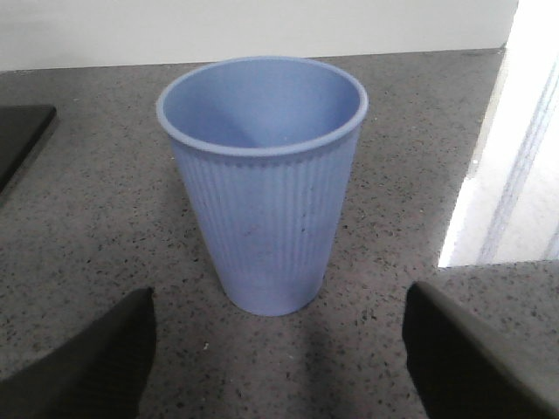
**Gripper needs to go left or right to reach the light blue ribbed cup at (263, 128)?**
Left.

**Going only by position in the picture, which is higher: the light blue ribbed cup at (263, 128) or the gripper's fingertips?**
The light blue ribbed cup at (263, 128).

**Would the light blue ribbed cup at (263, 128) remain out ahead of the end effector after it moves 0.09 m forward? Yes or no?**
Yes.

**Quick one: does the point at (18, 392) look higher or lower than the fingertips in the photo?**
Lower.

